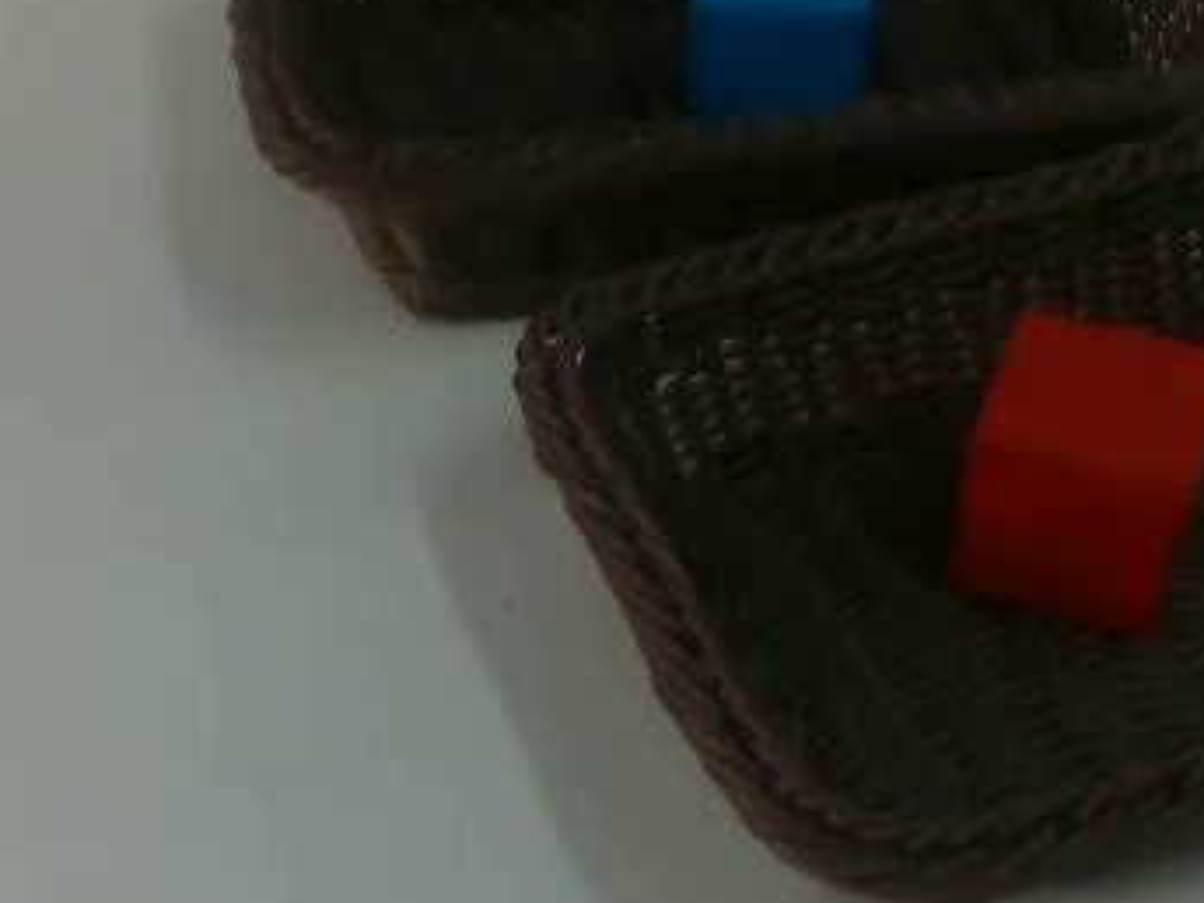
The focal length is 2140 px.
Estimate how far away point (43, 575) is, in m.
0.554
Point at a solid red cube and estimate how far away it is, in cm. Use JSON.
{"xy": [1097, 432], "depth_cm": 48.3}
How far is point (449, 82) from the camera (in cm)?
66.1
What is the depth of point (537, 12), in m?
0.687
